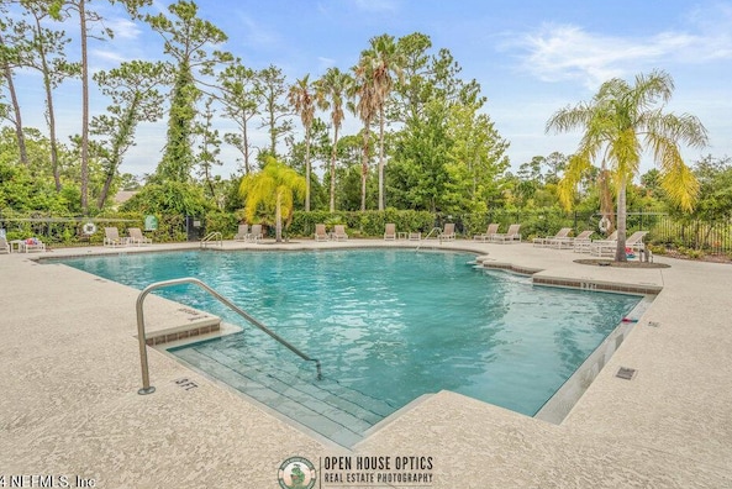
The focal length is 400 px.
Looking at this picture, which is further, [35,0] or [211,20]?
[211,20]

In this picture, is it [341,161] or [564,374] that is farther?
[341,161]

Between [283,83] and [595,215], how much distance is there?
21697mm

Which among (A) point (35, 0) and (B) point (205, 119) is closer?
(A) point (35, 0)

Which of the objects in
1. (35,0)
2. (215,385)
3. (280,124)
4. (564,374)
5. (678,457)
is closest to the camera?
(678,457)

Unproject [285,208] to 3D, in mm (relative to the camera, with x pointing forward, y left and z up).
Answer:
(20336, 4099, 1858)

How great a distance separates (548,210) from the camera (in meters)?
19.5

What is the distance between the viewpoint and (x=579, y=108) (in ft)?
37.0

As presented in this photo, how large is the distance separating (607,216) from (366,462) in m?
13.9

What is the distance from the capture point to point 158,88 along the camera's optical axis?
997 inches

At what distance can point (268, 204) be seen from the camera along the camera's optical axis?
2012cm

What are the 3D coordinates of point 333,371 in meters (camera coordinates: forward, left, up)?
(4.47, 0.36, -1.41)

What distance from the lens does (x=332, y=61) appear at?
2597 centimetres

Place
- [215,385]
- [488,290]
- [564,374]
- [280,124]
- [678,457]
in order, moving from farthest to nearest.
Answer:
[280,124]
[488,290]
[564,374]
[215,385]
[678,457]

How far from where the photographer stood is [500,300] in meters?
7.76

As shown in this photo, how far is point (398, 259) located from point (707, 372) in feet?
34.8

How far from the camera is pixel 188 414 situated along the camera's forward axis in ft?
8.92

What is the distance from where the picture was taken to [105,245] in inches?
691

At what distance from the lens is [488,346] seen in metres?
5.28

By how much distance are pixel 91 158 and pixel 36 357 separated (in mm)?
30530

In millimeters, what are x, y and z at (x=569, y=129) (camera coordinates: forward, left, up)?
(11469, -5733, 3259)

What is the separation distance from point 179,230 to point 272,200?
5.41m

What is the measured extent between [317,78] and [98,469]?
85.0 feet
